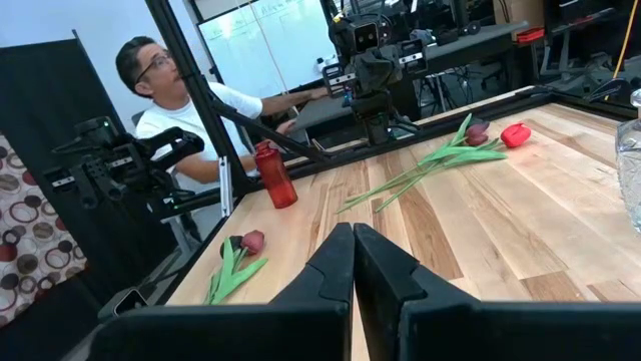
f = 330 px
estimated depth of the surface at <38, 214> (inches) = 75
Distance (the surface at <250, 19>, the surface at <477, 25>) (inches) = 103
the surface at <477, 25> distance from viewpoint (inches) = 42
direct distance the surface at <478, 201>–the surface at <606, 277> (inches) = 7
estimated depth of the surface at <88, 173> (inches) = 26
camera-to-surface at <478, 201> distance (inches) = 17
